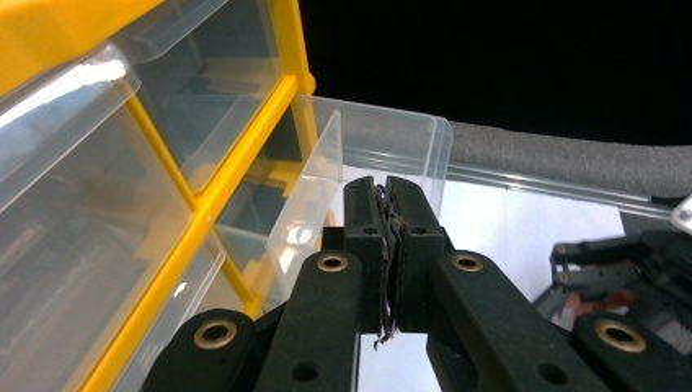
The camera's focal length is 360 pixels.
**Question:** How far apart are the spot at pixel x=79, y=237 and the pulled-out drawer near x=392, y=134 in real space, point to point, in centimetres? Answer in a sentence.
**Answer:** The estimated distance from the pulled-out drawer near x=392, y=134 to the spot at pixel x=79, y=237 is 19.3 centimetres.

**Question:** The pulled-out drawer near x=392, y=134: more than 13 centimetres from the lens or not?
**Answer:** yes

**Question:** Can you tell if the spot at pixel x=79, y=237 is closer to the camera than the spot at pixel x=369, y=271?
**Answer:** no

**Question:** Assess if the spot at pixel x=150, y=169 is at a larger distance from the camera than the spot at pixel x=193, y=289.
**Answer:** no

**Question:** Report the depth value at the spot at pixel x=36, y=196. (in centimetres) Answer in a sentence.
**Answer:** The depth of the spot at pixel x=36, y=196 is 9.8 centimetres.

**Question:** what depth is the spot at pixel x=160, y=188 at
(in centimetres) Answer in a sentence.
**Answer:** Along the camera's viewing axis, the spot at pixel x=160, y=188 is 14.1 centimetres out.

